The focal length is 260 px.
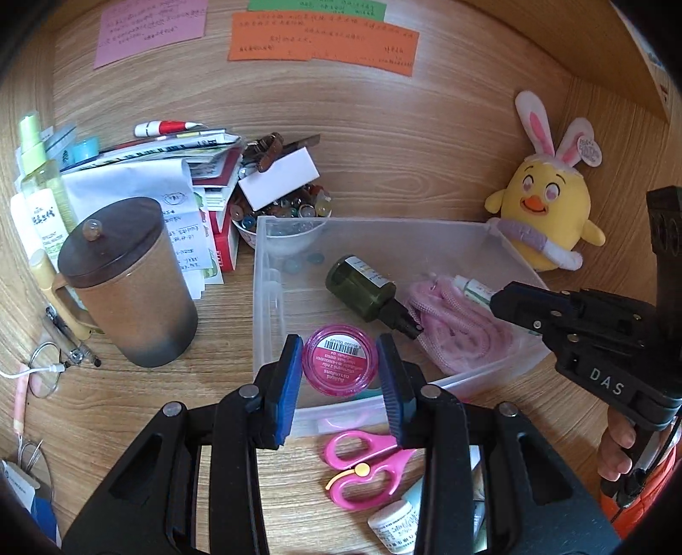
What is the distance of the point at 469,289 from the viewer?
20.2cm

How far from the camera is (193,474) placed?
0.049m

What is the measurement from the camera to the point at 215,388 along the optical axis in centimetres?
17.4

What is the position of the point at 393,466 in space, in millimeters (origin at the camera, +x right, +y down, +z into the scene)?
(36, 130, 142)

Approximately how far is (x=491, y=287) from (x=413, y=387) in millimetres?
250

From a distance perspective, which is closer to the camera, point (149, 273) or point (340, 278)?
point (149, 273)

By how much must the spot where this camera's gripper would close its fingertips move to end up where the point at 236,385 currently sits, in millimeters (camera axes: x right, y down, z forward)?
(-80, 50, 49)

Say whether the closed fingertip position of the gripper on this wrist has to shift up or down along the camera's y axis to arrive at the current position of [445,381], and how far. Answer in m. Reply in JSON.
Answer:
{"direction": "down", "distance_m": 0.021}

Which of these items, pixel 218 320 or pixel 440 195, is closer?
pixel 218 320

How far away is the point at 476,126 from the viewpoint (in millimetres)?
295

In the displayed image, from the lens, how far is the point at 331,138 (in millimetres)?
281

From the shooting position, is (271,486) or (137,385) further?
(137,385)

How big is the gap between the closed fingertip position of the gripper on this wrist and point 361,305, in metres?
0.088

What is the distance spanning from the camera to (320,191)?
0.280m

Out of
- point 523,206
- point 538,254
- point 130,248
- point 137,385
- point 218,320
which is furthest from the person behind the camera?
point 523,206

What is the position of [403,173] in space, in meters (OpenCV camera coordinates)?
(0.086, -0.140, 0.332)

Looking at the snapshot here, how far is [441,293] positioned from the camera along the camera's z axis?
0.757ft

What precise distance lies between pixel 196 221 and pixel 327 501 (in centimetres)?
23.6

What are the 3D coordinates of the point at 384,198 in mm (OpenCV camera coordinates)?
(61, -108, 352)

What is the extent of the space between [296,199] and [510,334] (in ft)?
0.787

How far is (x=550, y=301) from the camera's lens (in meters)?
0.118

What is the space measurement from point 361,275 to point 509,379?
180 millimetres

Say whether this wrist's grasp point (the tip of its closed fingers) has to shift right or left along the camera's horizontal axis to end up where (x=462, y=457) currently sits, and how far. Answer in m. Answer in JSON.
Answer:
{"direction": "right", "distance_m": 0.029}

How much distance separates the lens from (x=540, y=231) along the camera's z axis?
0.275 meters

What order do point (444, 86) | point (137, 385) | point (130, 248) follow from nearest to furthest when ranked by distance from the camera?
point (130, 248), point (137, 385), point (444, 86)

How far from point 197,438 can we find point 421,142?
36.7 centimetres

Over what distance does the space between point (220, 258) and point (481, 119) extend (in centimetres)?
38.3
